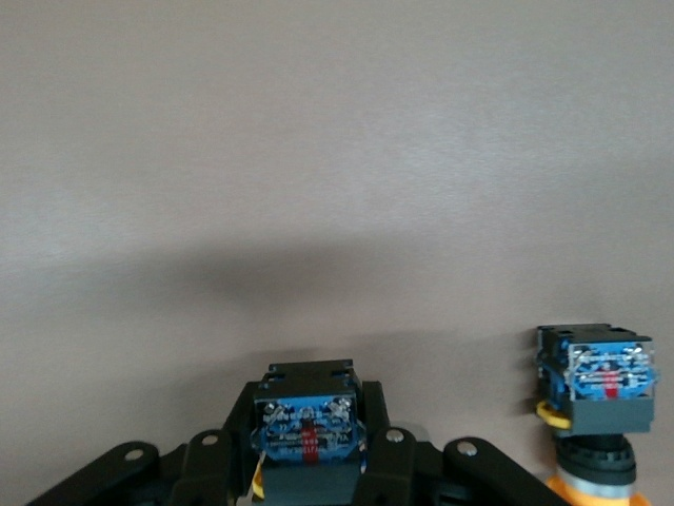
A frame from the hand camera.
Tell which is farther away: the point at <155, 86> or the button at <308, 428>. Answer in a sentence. Ranking the point at <155, 86> and the button at <308, 428> by depth, the farther comes out as the point at <155, 86>.
